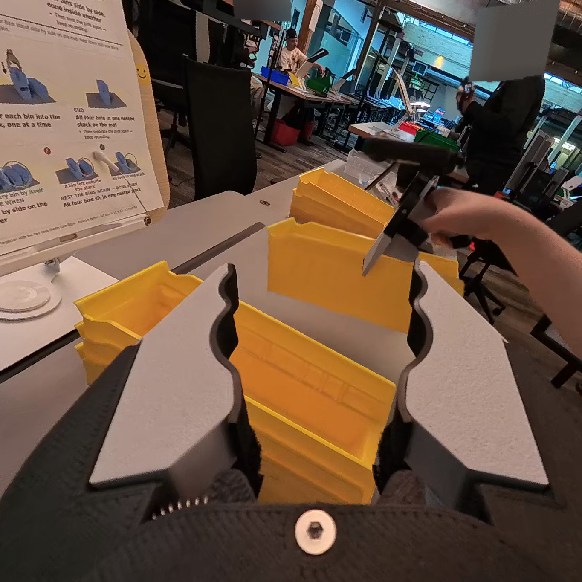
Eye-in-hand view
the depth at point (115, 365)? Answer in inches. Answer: 3.5
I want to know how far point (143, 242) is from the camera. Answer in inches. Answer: 27.0
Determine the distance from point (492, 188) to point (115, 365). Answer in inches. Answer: 100.0
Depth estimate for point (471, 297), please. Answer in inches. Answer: 104.7
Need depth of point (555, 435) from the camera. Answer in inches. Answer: 2.4
